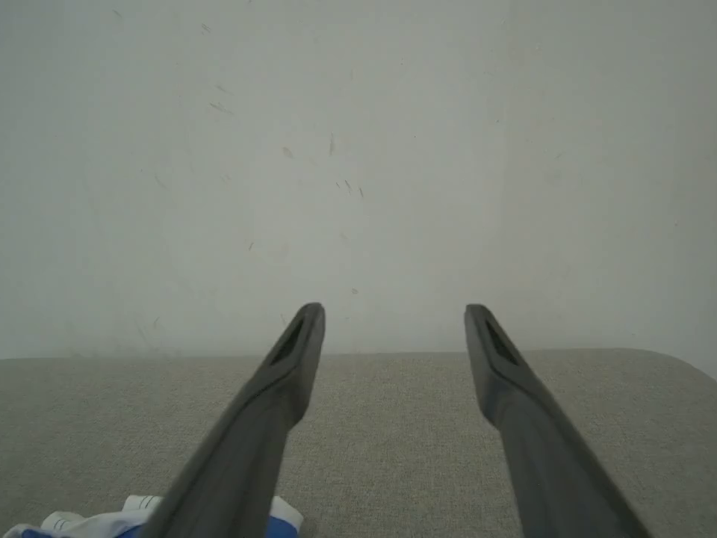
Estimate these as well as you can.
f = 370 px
(1) What's farther from the viewpoint: pixel (219,208) or pixel (315,517)?
A) pixel (315,517) B) pixel (219,208)
Solution: B
(2) If I'm looking through this camera, how far away is pixel (178,464)?
A) 67.6 centimeters B) 145.3 centimeters C) 31.4 centimeters
Solution: C
(3) How far away does pixel (416,63) sit from the point where this was shot?
A) 44.6 centimeters B) 9.7 centimeters C) 95.6 centimeters D) 20.8 centimeters
Solution: A
(4) depth from camera for pixel (693,102)
A) 41.0 centimeters B) 28.7 centimeters
Solution: A
